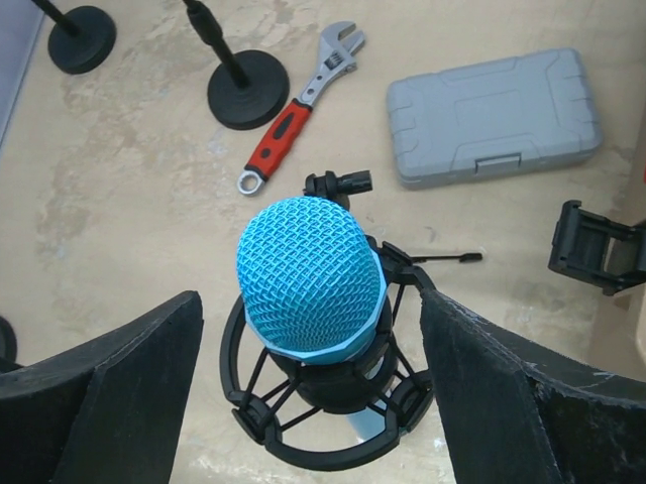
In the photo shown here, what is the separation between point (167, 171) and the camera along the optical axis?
1.864 ft

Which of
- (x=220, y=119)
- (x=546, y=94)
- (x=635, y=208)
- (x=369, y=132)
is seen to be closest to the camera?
(x=635, y=208)

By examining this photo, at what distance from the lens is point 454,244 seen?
0.473 metres

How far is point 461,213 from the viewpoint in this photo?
18.88 inches

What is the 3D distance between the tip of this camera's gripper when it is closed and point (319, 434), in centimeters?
35.2

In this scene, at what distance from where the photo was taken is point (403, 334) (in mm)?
462

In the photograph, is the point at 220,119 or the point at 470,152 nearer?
the point at 470,152

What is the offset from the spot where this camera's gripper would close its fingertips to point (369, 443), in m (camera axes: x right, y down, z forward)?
(0.022, 0.042, 0.004)

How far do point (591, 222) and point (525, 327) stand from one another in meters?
0.157

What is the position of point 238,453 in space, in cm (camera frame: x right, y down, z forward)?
(-9.1, 22.8, 46.5)

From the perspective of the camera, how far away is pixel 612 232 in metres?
0.321

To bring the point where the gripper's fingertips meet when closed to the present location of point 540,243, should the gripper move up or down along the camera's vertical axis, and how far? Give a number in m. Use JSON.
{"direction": "up", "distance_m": 0.027}

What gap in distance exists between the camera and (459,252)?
47.0 centimetres

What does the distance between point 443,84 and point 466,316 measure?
0.408m

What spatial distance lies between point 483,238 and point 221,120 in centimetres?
34.8

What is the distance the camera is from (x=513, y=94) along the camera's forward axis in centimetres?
45.1

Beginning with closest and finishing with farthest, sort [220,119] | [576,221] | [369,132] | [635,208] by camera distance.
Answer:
[576,221]
[635,208]
[369,132]
[220,119]

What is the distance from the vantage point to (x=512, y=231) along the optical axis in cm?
46.5

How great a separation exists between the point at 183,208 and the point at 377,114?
26.6 centimetres

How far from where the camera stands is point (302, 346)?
0.447ft

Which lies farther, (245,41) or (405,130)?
(245,41)

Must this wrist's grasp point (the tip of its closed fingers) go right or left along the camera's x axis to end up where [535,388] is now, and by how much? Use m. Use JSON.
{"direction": "right", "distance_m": 0.042}

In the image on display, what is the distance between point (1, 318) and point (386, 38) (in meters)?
0.616

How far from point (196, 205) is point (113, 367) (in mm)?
485

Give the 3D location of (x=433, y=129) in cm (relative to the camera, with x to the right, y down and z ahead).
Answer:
(11.4, -11.7, 45.9)

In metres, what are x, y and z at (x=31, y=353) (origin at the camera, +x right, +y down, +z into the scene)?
(-0.373, 0.143, 0.545)

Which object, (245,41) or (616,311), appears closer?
(616,311)
